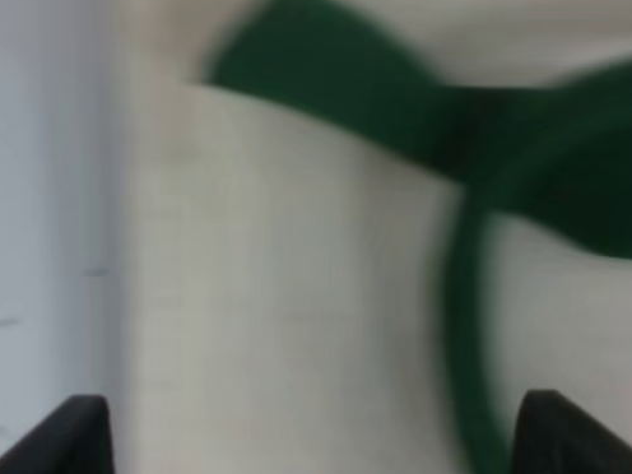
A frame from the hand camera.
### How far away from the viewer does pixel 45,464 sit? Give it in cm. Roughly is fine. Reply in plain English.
Pixel 45,464 sits 10 cm from the camera.

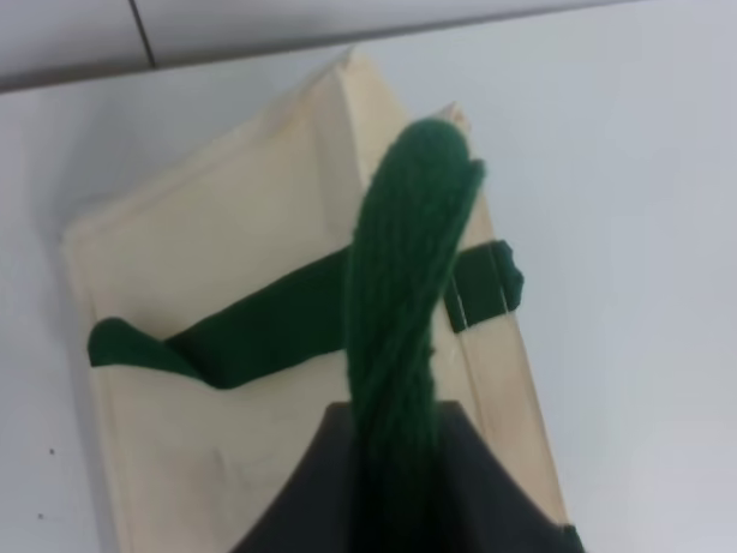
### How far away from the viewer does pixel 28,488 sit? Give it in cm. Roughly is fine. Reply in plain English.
Pixel 28,488 sits 36 cm from the camera.

